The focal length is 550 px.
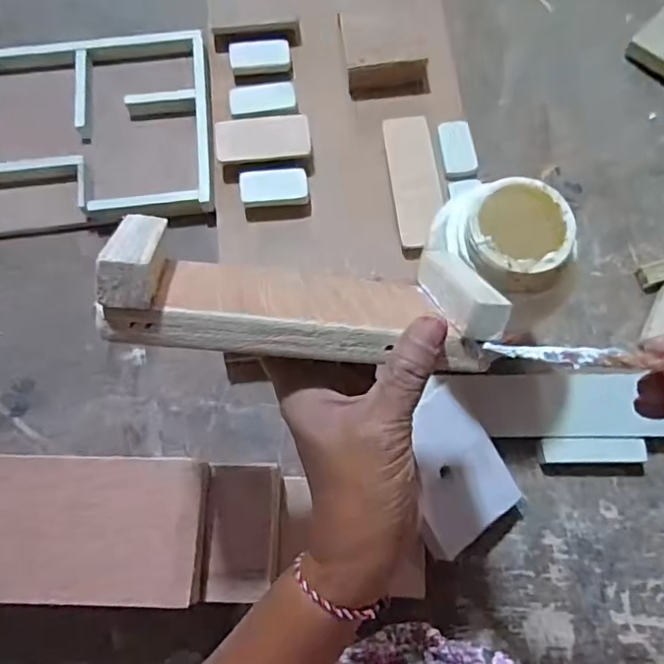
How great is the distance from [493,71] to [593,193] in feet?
0.55

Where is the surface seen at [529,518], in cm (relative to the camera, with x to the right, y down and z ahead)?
(15.6, 14.8, 43.6)

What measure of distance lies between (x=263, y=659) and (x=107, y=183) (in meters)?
0.44

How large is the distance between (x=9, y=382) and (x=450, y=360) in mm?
409

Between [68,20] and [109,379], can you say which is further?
[68,20]

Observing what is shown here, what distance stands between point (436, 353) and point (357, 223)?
0.30 m

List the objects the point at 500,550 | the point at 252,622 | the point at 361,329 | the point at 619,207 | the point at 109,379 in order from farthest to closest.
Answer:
1. the point at 619,207
2. the point at 109,379
3. the point at 500,550
4. the point at 252,622
5. the point at 361,329

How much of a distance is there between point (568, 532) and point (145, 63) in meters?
0.58

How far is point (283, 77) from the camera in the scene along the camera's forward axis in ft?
1.78

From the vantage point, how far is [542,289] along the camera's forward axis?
0.32 metres

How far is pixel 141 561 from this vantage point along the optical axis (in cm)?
32.4

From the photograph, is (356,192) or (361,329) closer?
(361,329)

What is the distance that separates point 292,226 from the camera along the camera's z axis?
1.644ft

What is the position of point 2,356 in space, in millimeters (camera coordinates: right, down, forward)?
(-288, 21, 482)

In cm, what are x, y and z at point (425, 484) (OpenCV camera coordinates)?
(6.6, 10.8, 38.9)

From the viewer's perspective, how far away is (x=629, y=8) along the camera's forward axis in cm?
59.1

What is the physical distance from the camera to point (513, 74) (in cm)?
57.2

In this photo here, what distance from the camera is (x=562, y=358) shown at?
204mm

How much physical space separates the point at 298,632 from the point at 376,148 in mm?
411

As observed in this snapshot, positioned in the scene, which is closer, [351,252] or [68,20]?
[351,252]

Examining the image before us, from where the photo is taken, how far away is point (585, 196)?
0.52m

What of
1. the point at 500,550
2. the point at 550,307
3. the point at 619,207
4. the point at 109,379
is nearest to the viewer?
the point at 550,307

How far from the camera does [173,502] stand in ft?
1.08
